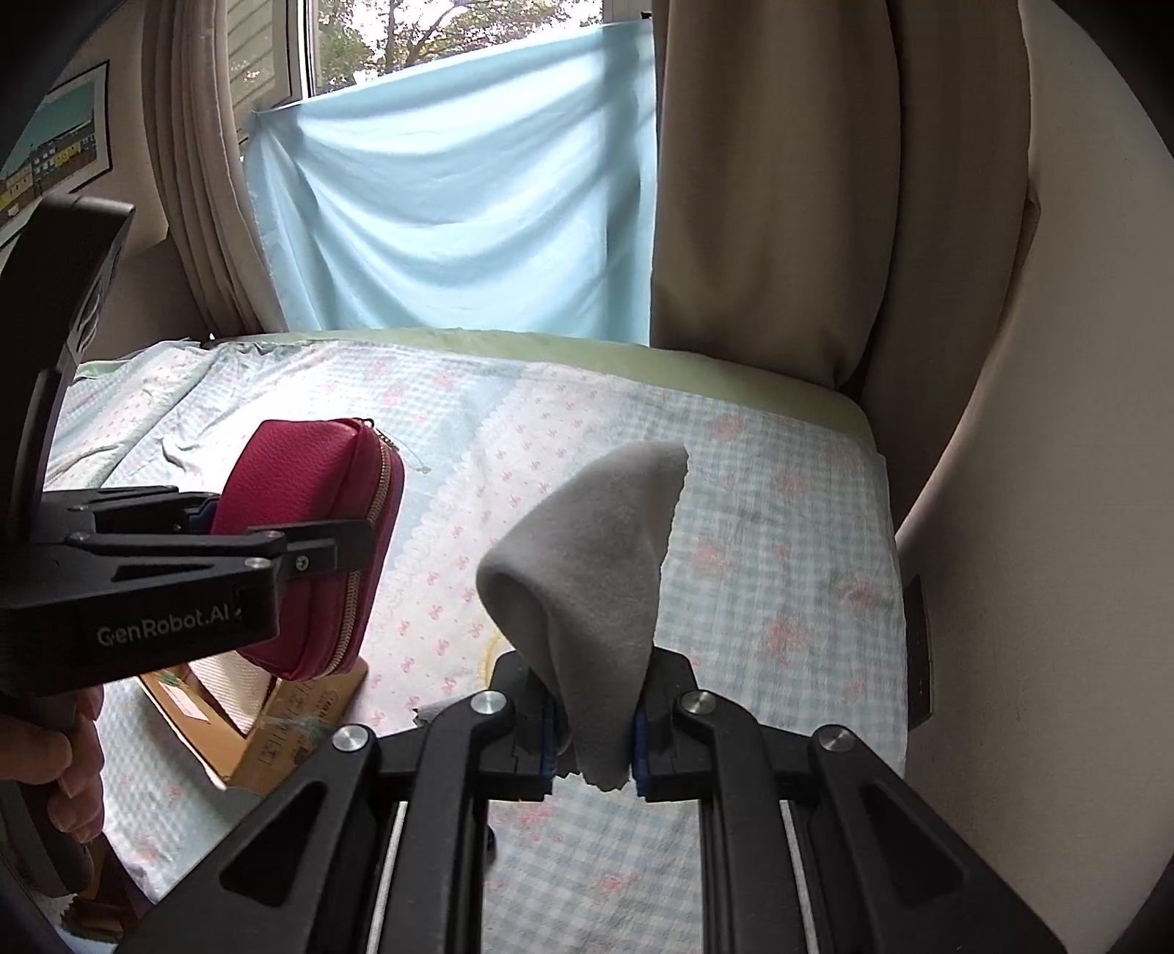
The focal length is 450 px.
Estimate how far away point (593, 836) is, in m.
0.270
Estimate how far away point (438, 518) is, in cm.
49.5
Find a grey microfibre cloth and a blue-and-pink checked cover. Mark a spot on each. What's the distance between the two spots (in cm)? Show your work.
Grey microfibre cloth: at (593, 574), depth ≈ 8.3 cm
Blue-and-pink checked cover: at (734, 514), depth ≈ 47.3 cm
Difference in the image plane ≈ 15.9 cm
Depth difference = 47.3 − 8.3 = 39.0 cm
Straight-line distance = √(difference in the image plane² + depth difference²) = √(15.9² + 39.0²) = 42.1 cm
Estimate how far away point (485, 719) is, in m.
0.071
